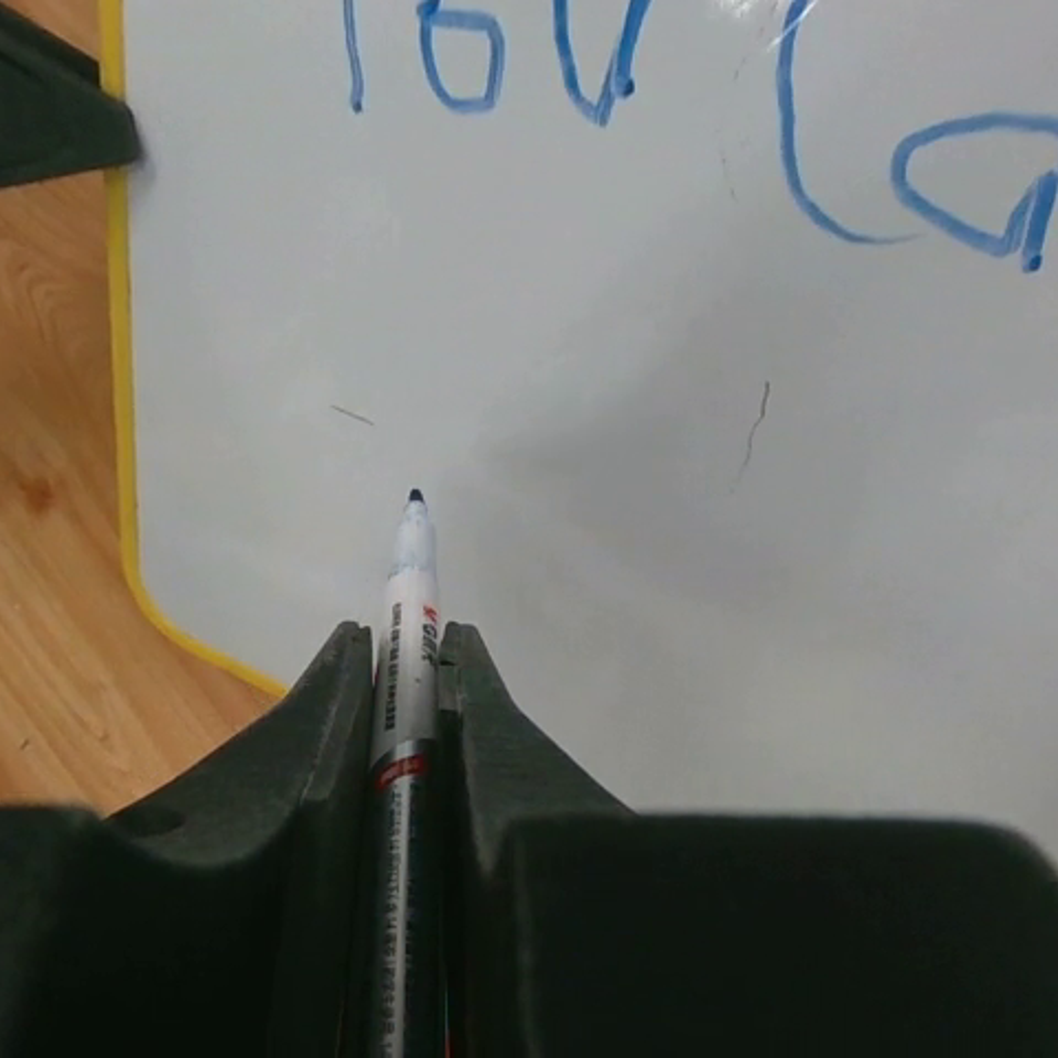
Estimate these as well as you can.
Switching sharp focus from the marker located at (402, 979) to the blue handwritten lettering located at (1026, 230), should the focus distance move farther or nearer? Farther
If the photo is cropped starting at the lower edge, would the blue handwritten lettering located at (1026, 230) be removed before the marker located at (402, 979)? No
If we cropped this photo down to only its left half, would the blue handwritten lettering located at (1026, 230) still be in it? No
If the marker located at (402, 979)'s image x-coordinate (increasing rightward) were mistakenly reported using the blue handwritten lettering located at (1026, 230)'s, would the value be too large or too small? Too large
